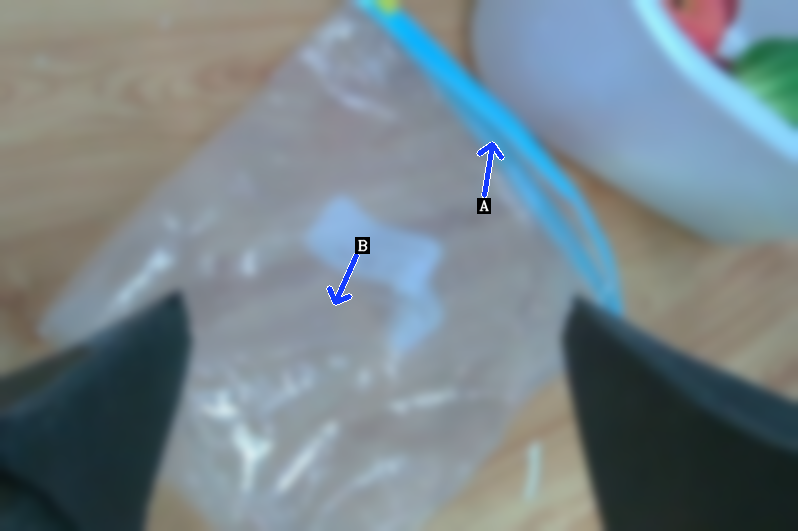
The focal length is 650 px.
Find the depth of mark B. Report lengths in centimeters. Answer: about 34.8 centimeters
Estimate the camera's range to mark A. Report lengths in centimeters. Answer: about 41.9 centimeters
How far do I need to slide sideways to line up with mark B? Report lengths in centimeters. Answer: left 2.4 centimeters
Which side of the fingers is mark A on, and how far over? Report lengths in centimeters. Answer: right 7.2 centimeters
